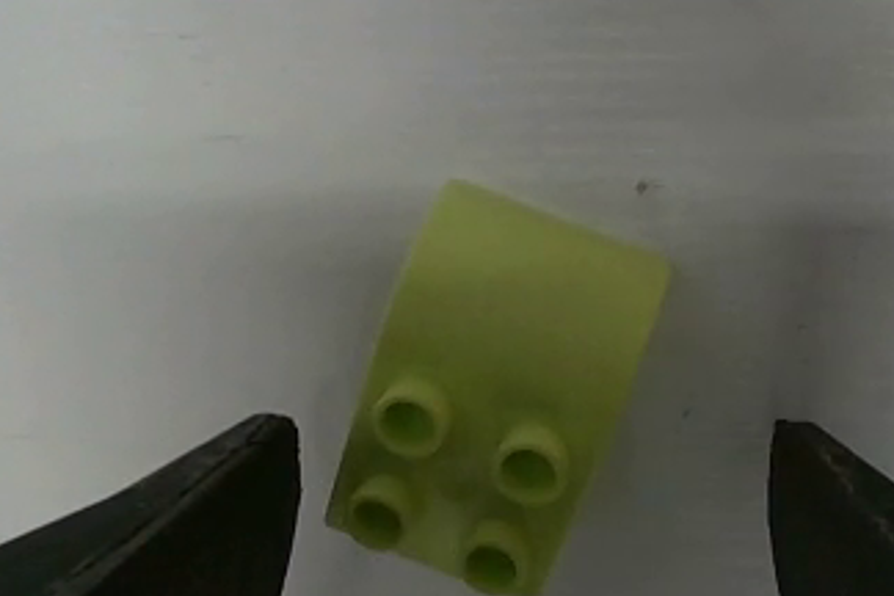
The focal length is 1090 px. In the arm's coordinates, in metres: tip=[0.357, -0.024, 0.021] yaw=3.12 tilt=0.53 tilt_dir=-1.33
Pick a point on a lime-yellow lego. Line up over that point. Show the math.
Lime-yellow lego: pixel (506, 390)
Where the gripper would land: (528, 444)
Offset right in the image: about 0.001 m
Offset up in the image: about 0.014 m
Image right, in the arm's axes = (cos(yaw), sin(yaw)) = (cos(3.12), sin(3.12)) = (-1.000, 0.022)
Image up, in the arm's axes = (-sin(yaw), cos(yaw)) = (-0.022, -1.000)
Move = offset right * image right + offset up * image up = 0.001 * (-1.000, 0.022) + 0.014 * (-0.022, -1.000) = (-0.001, -0.014) m
New position = tip + move = (0.357, -0.024) + (-0.001, -0.014) = (0.356, -0.038) m
Distance to move = sqrt((-0.001)^2 + (-0.014)^2) = 0.014 m
Lined up to begin with (within 0.02 m)? 0.014 < 0.02, so yes
